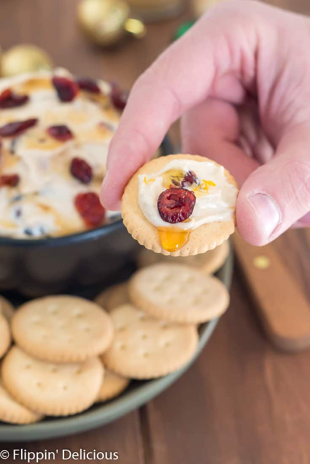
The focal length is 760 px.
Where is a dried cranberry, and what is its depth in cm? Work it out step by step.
Pixel: (176, 204)
Edge pixels: (160, 214), (194, 193)
Apparent size = √((194 − 160)² + (214 − 193)²) = 40 px
Real size ≈ 1.7 cm
Distance = focal length × real size / apparent size = 760 × 1.7 / 40 = 32.3 cm
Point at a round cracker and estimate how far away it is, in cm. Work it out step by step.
Pixel: (151, 232)
Edge pixels: (124, 192), (222, 242)
Apparent size = √((222 − 124)² + (242 − 192)²) = 110 px
Real size ≈ 4.7 cm
Distance = focal length × real size / apparent size = 760 × 4.7 / 110 = 32.5 cm
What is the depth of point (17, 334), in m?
0.407
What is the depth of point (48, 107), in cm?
48.0
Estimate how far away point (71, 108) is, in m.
0.481
